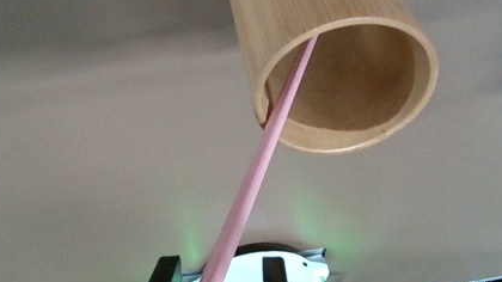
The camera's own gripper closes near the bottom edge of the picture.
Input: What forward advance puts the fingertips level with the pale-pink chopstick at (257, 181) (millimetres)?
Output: ~17 mm
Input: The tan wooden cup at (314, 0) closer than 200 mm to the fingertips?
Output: Yep
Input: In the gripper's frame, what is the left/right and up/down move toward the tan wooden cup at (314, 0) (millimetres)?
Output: 35 mm to the right; 100 mm up
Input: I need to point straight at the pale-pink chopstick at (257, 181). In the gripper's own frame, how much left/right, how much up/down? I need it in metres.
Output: 0.013 m to the right; 0.031 m up
